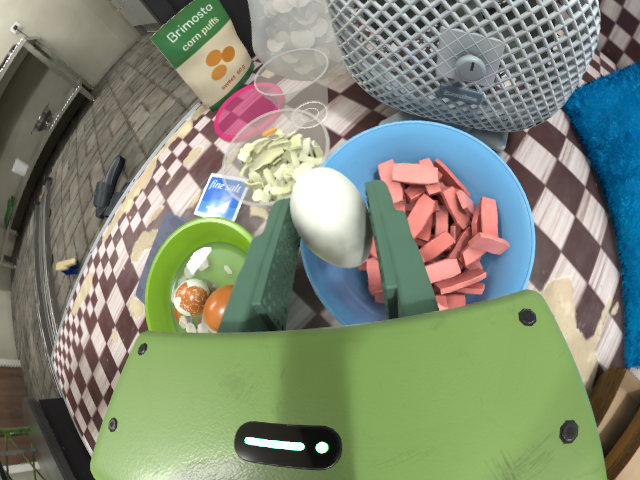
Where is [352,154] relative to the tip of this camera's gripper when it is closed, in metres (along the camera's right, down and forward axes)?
(0.022, -0.050, 0.069)

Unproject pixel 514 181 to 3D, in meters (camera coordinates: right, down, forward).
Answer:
(0.161, -0.049, 0.163)

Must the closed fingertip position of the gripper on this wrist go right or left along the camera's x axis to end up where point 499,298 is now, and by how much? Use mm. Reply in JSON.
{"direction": "right", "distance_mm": 31}

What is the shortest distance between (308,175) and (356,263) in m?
0.047

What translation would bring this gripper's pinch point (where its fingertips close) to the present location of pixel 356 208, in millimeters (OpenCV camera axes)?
(9, 11, -34)

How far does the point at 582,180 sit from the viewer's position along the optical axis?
21.0 centimetres

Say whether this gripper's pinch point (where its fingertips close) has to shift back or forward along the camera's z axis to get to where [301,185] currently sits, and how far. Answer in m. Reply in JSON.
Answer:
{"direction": "back", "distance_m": 0.033}

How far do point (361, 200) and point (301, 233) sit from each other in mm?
32

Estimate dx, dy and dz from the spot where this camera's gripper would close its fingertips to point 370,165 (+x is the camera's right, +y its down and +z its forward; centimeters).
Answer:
(4.1, -4.6, 8.7)

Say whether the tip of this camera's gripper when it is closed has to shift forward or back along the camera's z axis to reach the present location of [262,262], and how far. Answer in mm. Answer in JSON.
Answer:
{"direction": "back", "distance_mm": 51}

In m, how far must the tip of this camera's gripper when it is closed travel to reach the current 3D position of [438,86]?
0.146

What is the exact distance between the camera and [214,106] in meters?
0.383

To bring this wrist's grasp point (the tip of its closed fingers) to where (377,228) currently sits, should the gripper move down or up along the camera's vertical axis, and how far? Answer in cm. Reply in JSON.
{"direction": "down", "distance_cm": 2.1}

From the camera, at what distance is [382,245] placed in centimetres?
8.4

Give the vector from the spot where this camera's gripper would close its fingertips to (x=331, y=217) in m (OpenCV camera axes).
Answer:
(-0.002, 0.016, -0.039)

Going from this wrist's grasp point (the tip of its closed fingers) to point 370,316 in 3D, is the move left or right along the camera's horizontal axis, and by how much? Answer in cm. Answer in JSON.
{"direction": "right", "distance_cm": 3.3}

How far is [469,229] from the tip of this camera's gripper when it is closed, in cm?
13.6

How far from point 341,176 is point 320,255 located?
0.038 meters

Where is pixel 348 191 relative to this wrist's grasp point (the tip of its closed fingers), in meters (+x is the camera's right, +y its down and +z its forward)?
(0.006, 0.004, -0.034)

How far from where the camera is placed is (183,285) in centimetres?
25.2
